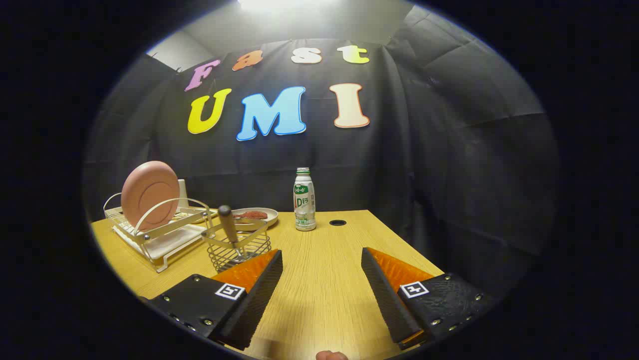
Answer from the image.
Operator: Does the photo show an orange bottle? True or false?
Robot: false
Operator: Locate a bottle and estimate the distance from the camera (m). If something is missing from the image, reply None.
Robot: 304,200, 0.44m
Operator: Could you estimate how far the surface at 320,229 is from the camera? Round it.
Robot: about 0.46m
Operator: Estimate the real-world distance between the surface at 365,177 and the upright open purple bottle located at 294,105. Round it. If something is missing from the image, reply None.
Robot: None
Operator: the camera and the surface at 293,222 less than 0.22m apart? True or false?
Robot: false
